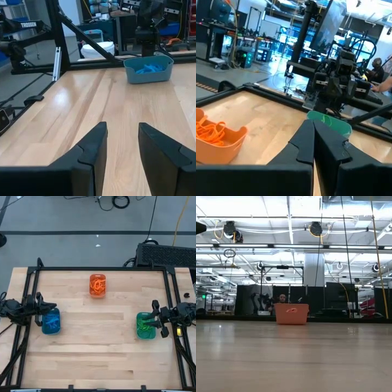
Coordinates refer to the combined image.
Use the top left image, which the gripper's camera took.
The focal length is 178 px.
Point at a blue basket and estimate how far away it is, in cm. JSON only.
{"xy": [148, 76], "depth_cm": 55.5}
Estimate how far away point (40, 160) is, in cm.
32.7
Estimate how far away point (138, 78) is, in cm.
55.8
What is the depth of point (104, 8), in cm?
288.9
